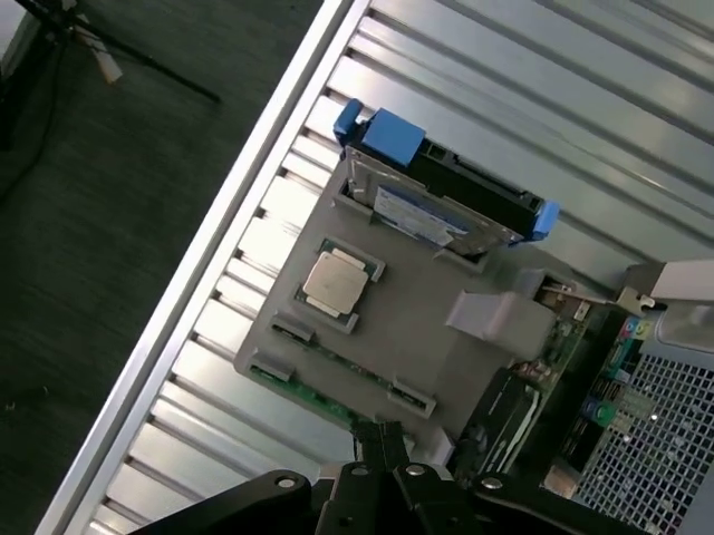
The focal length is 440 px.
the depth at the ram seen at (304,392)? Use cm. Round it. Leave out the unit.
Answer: 35
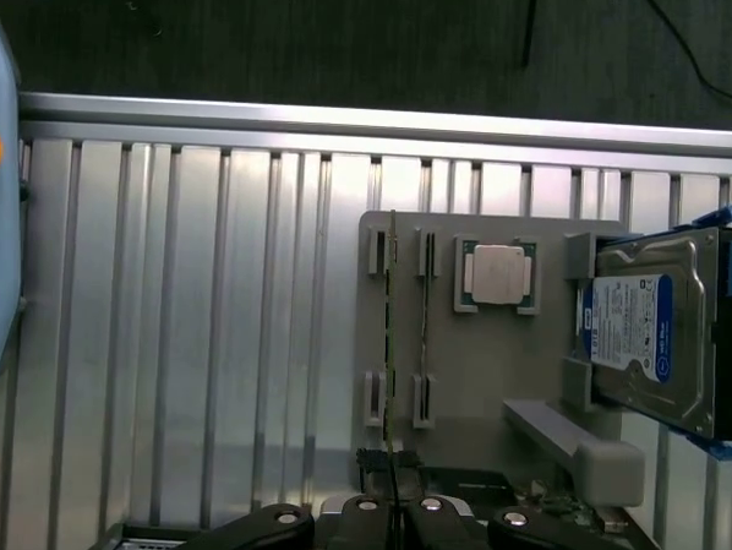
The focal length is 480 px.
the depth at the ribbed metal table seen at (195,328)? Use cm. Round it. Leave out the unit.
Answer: 38
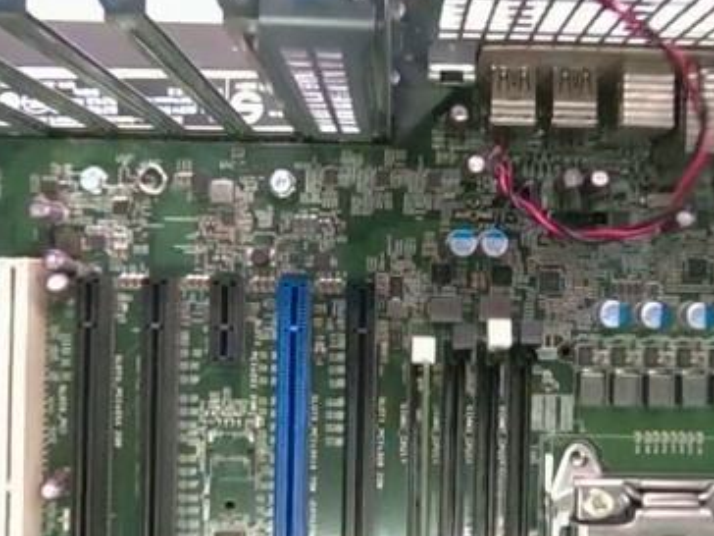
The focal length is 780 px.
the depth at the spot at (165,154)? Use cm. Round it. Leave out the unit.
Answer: 24
